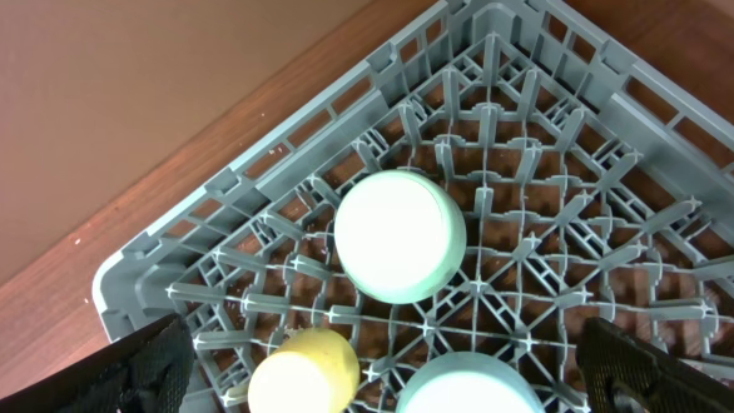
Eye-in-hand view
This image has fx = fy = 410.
how far is the grey rack at (497, 110) in front of gripper along the direction its pointing Roughly 13.2 inches.
Am I to the right of the grey rack at (497, 110), meaning I should slide left? Return a boolean. False
